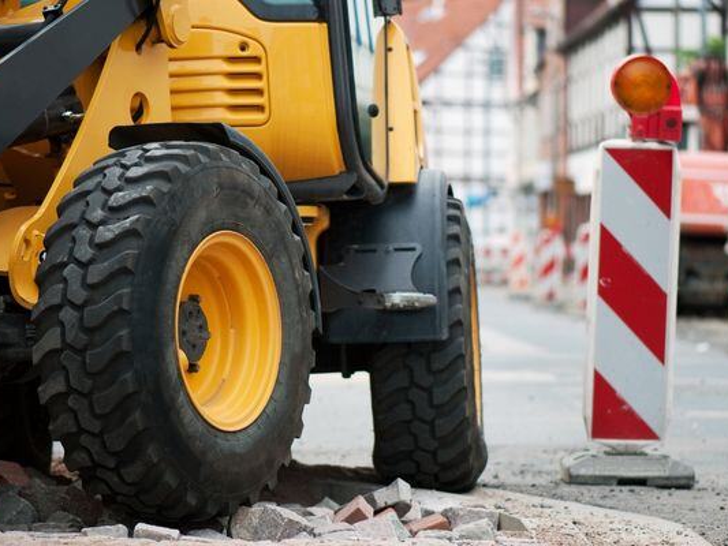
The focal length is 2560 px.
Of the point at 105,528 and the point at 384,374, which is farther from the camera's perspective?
the point at 384,374

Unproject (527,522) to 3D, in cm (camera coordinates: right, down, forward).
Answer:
(55, 83, 854)

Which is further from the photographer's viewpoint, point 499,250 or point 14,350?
point 499,250

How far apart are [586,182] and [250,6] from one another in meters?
59.1

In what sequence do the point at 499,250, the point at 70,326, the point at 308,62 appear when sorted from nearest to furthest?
the point at 70,326 → the point at 308,62 → the point at 499,250

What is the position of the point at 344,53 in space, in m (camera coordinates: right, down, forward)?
(-0.07, -0.81, 9.47)

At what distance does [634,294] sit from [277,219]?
3.47 metres

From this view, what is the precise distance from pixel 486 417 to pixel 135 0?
7.97 metres

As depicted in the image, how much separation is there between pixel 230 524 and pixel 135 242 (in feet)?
3.62

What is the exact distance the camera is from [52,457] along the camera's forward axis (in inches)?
420

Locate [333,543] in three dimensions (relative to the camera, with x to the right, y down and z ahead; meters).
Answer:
(-0.08, 0.73, 6.86)

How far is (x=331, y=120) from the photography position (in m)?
9.41

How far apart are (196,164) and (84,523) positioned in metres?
1.34

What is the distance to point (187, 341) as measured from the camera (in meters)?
7.25

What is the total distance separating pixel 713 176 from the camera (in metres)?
34.2

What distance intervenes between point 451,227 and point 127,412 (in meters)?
3.67

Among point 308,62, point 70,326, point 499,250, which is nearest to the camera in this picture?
point 70,326

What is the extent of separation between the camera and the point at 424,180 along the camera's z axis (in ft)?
34.5

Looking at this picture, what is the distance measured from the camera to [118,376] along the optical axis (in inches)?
259

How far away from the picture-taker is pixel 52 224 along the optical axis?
704 centimetres

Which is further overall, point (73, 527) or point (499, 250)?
point (499, 250)

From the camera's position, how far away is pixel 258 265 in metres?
7.62

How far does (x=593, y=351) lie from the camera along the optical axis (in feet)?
35.7
